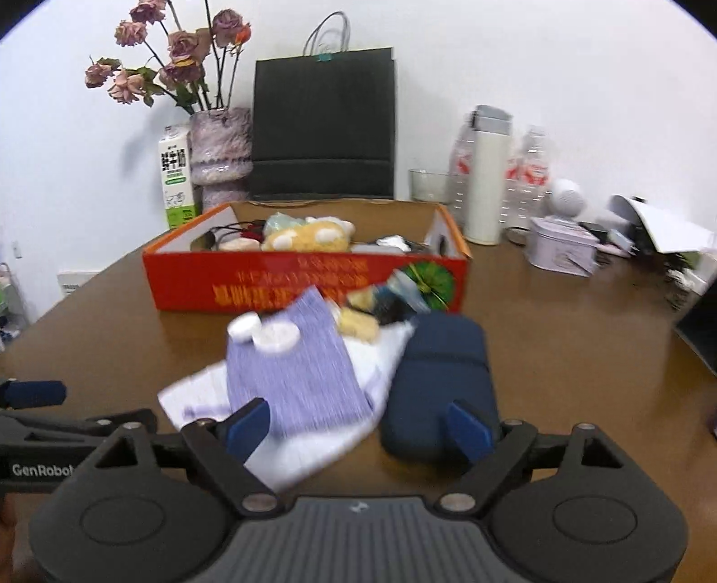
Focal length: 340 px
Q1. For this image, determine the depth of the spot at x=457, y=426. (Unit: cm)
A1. Somewhere near 11.6 cm.

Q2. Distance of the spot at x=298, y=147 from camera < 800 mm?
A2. Yes

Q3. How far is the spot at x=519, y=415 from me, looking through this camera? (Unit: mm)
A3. 200 mm, roughly.

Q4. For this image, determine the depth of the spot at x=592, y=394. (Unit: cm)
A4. 21.2 cm, roughly.

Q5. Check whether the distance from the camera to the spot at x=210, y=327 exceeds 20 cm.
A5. Yes

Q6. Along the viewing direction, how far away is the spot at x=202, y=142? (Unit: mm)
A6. It's 528 mm away.

